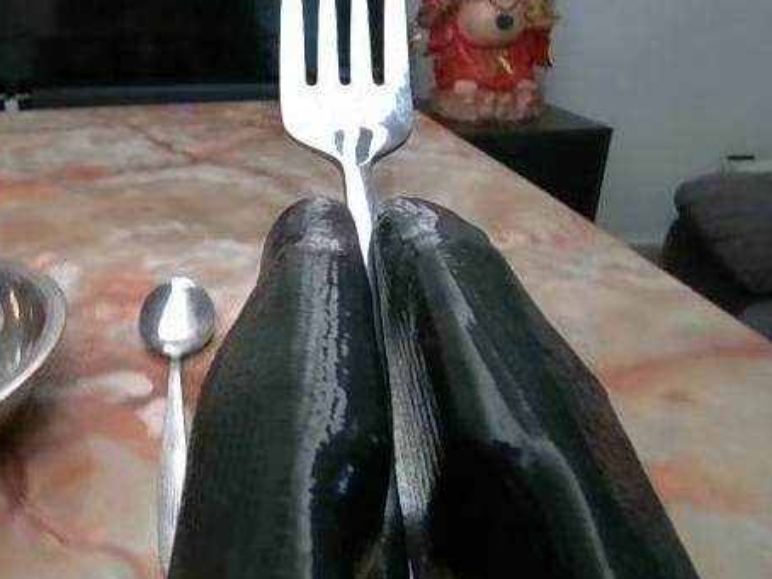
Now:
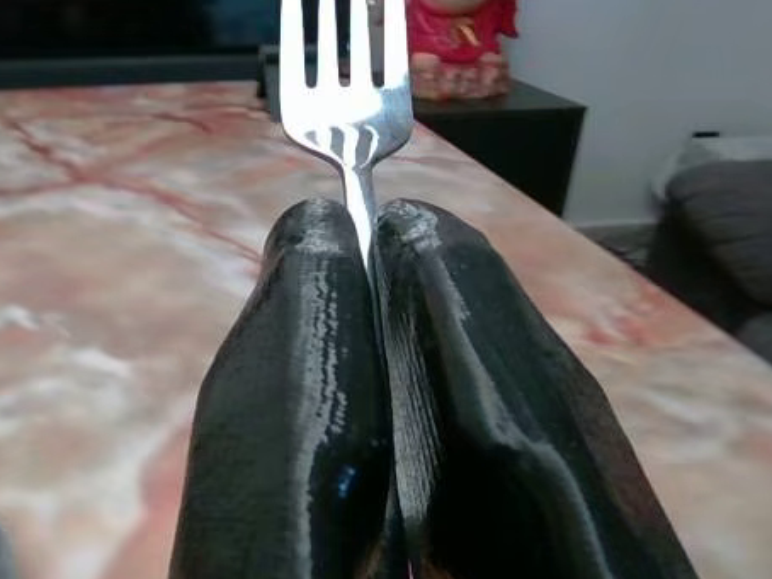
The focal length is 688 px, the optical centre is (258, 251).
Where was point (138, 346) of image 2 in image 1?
[256, 240]
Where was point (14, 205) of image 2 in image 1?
[155, 174]
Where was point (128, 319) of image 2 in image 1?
[247, 229]
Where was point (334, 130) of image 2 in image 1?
moved
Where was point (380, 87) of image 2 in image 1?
moved
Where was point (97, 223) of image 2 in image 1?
[216, 184]
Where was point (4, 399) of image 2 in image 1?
[183, 260]
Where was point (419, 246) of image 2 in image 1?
on the gripper
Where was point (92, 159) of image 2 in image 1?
[202, 148]
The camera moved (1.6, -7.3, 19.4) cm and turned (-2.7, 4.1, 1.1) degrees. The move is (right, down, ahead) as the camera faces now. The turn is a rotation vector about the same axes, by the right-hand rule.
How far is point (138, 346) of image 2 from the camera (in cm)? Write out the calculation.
Match in image 1: (256, 240)
Lens distortion: small
Corrected for the turn = (256, 240) rotated by (2.7, -4.1, -1.1) degrees = (206, 208)
Shift in y = 208 - 346 = -138 px
Pixels from centre = 208 - 251 = -43 px
Depth = (focal length * move down - pixels from centre * move ahead) / shift = (688 * (-7.3) - (-43) * 19.4) / (-138) = (-5022.4 - (-834.2)) / (-138) = -4188.2 / (-138) = 30.3 cm
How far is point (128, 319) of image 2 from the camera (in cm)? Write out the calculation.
Match in image 1: (247, 229)
Lens distortion: small
Corrected for the turn = (247, 229) rotated by (2.7, -4.1, -1.1) degrees = (197, 197)
Shift in y = 197 - 319 = -122 px
Pixels from centre = 197 - 251 = -54 px
Depth = (focal length * move down - pixels from centre * move ahead) / shift = (688 * (-7.3) - (-54) * 19.4) / (-122) = (-5022.4 - (-1047.6)) / (-122) = -3974.8 / (-122) = 32.6 cm
